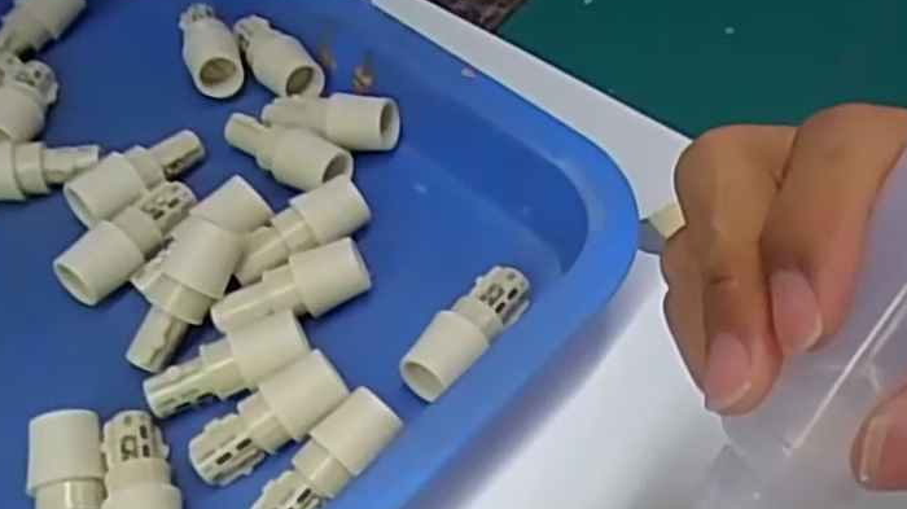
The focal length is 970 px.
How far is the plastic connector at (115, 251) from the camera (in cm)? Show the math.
Endpoints: (67, 291), (187, 186)
Physical span ~ 5.9 cm
Span in pixels = sqrt((187 - 67)**2 + (291 - 186)**2) = 159 px
Depth = focal length * physical span / span in pixels = 970 * 5.9 / 159 = 36.0 cm
